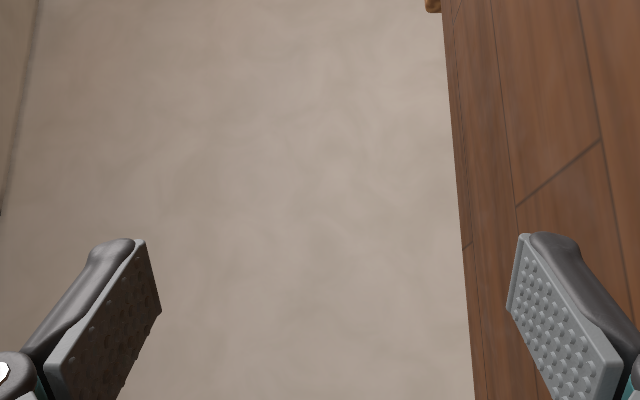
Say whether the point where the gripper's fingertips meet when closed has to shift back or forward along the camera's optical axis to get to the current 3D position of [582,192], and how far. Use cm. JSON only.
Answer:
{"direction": "forward", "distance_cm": 13.5}

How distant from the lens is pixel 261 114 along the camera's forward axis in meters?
3.156

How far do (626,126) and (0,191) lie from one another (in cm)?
352.5

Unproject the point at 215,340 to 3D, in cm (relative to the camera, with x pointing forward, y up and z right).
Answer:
(278.0, -78.7, -58.6)

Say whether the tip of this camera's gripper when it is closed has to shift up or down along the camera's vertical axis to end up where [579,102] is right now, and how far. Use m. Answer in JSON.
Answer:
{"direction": "up", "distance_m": 0.073}

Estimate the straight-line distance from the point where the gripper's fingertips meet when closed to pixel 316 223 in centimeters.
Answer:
280.7

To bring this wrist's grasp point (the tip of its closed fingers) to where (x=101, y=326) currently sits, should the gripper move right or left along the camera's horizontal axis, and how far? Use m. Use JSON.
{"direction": "left", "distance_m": 0.050}

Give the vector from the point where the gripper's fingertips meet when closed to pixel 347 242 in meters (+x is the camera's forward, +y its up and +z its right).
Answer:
(2.764, -0.229, 0.158)

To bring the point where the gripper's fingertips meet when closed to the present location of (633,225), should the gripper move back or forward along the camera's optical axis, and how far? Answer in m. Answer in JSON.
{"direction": "forward", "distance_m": 0.088}

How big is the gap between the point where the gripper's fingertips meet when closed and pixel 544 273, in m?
0.053

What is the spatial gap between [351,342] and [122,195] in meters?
1.638

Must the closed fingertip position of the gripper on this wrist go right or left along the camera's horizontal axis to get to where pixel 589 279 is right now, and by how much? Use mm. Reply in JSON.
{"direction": "right", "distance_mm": 56}

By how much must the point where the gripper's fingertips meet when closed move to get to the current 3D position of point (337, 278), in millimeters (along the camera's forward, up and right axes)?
(2708, -431, 97)

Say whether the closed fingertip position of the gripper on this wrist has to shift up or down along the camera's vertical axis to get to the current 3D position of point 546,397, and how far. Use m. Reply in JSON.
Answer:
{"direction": "down", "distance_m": 0.109}

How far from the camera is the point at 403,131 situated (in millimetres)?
3077

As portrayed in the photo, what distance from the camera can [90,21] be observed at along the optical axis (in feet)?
11.204

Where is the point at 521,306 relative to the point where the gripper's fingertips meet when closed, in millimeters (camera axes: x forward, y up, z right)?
(-10, -7, 48)

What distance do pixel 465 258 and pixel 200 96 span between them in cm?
293.2

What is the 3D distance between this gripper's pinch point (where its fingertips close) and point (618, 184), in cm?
17.2

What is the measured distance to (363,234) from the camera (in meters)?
2.908
